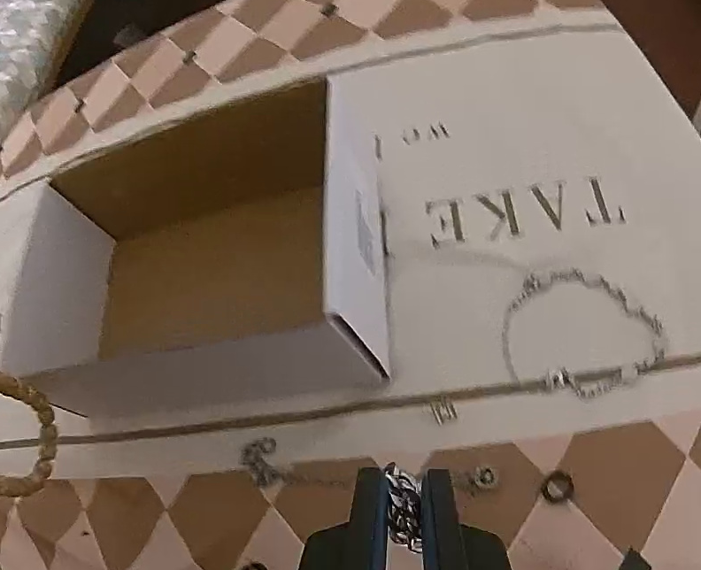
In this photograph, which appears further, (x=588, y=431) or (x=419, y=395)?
(x=419, y=395)

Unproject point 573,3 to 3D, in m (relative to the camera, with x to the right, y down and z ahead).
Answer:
(0.147, -0.199, 0.319)

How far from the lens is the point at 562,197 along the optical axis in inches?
10.01

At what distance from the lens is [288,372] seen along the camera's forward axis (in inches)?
8.62

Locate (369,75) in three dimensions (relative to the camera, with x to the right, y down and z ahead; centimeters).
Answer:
(1.0, -13.5, 33.3)

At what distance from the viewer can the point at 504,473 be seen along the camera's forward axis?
206 mm

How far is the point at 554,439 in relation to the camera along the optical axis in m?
0.206

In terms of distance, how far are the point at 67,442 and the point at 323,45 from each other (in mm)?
306

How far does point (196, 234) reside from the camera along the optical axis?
0.310m

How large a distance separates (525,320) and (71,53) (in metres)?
1.785

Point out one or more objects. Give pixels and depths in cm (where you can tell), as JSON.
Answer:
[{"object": "silver link bracelet", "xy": [584, 328]}, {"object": "heavy silver chain bracelet", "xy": [404, 505]}, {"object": "small clasp", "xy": [444, 408], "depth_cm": 22.6}, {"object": "box", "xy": [195, 364], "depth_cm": 20.6}, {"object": "thin silver necklace", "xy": [265, 461]}, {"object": "checked tablecloth", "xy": [673, 496], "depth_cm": 17.9}]

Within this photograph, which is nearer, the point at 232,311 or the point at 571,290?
the point at 571,290

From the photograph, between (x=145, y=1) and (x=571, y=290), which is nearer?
(x=571, y=290)

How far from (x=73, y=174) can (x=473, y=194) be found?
0.714ft

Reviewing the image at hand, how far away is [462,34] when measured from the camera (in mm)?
329

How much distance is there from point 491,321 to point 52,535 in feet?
0.877

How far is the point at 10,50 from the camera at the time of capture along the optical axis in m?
0.622

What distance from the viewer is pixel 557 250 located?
242mm
